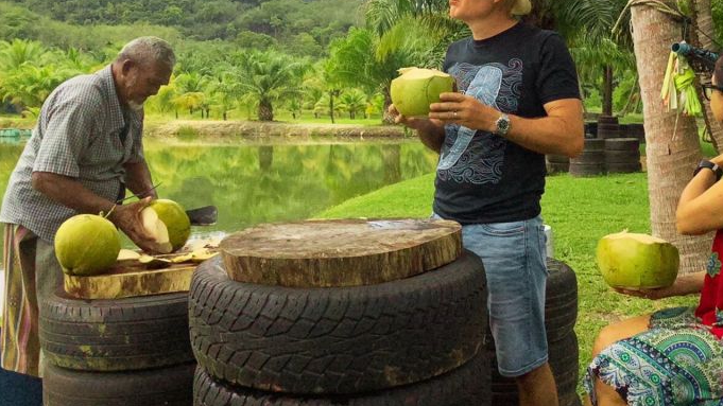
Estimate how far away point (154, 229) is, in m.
3.53
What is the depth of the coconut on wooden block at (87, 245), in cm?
305.9
